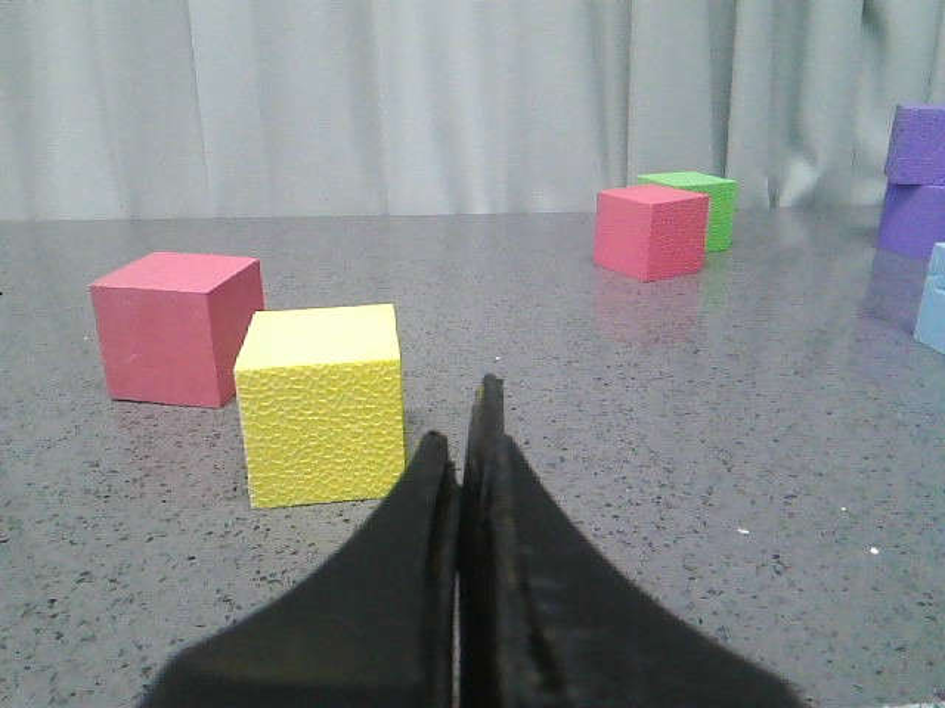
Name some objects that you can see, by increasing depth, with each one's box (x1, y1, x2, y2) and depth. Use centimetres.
yellow cube: [235, 304, 405, 507]; 26.5 cm
red cube: [90, 252, 264, 407]; 34.8 cm
red cube: [594, 184, 709, 282]; 53.5 cm
purple cube: [884, 105, 945, 184]; 58.2 cm
purple cube: [876, 183, 945, 260]; 60.1 cm
green cube: [638, 171, 737, 252]; 61.2 cm

